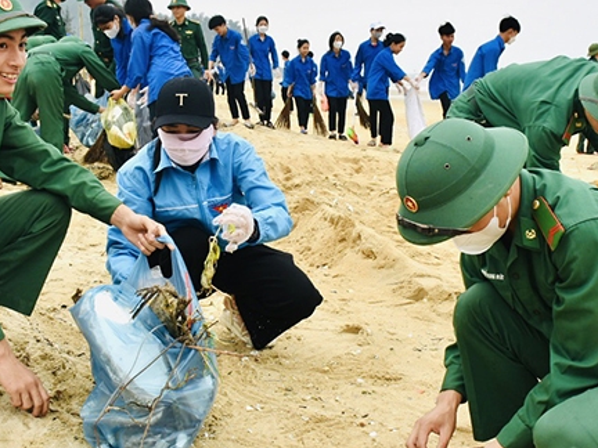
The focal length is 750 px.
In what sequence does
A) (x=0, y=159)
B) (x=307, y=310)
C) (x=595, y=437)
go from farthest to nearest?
(x=307, y=310), (x=0, y=159), (x=595, y=437)

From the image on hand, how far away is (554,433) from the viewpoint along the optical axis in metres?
1.92

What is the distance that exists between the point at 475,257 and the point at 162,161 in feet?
4.28

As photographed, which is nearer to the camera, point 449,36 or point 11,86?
point 11,86

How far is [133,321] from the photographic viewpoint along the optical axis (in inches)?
94.3

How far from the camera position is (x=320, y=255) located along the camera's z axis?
198 inches

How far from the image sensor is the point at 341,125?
12696 millimetres

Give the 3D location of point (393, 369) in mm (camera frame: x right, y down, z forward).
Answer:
(409, 632, 3298)

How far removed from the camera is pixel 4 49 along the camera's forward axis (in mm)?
2340

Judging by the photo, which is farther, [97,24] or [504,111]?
[97,24]

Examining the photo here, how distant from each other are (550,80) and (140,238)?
2.20 metres

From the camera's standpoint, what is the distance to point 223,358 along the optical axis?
10.7 feet

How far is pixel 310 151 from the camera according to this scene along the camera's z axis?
8.33 meters

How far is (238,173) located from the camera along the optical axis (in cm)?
309

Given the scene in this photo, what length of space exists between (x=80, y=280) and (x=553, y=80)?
259 cm

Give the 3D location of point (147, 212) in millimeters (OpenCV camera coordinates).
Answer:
(-613, -48, 3001)

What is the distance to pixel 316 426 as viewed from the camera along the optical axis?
271 cm

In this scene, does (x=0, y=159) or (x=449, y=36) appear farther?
(x=449, y=36)

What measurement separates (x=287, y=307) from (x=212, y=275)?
0.43 m

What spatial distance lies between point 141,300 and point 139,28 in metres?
4.10

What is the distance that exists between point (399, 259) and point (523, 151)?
2826mm

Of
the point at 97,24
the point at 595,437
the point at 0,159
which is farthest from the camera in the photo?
the point at 97,24

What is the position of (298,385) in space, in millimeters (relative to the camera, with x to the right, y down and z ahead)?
(-5, 659, 3102)
